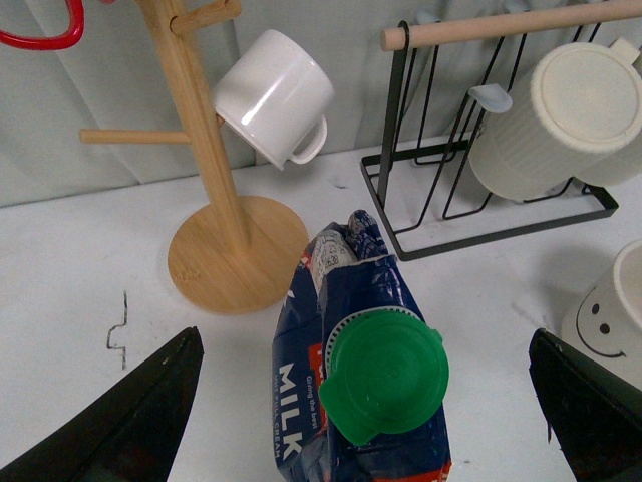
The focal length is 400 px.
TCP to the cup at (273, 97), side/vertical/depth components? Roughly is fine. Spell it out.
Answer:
left by two inches / up by one inch / forward by seven inches
